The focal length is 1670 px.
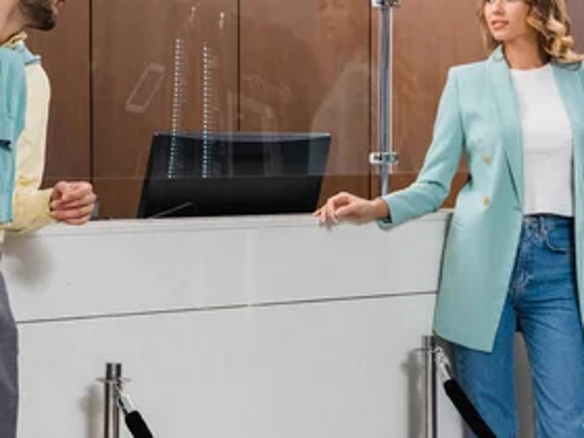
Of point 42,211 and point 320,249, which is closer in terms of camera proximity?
point 42,211

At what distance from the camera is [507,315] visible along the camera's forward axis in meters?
4.20

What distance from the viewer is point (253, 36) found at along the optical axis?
4.44 meters

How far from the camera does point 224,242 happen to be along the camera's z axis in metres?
3.85

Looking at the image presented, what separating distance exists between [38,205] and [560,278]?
1.48 metres

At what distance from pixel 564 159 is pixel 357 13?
0.78 meters

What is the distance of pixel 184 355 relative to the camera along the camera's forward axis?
3.77 metres

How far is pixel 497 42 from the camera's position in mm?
4296

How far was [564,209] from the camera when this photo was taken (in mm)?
4174

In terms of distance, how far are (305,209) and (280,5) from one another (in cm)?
58

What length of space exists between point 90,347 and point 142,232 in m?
0.28

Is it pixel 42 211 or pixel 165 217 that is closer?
pixel 42 211

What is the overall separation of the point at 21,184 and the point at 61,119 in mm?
905

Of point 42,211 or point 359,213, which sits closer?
point 42,211

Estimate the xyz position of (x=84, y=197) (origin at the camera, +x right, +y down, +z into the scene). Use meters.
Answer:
(-0.41, -0.04, 3.25)

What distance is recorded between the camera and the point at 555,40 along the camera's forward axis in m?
4.21

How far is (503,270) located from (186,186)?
81cm

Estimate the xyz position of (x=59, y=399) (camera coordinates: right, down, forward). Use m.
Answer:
(-0.49, 0.38, 3.53)

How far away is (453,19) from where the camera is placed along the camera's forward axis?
15.7ft

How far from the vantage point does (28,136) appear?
3331mm

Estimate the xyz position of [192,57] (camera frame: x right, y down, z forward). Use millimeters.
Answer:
(-258, -421, 4320)
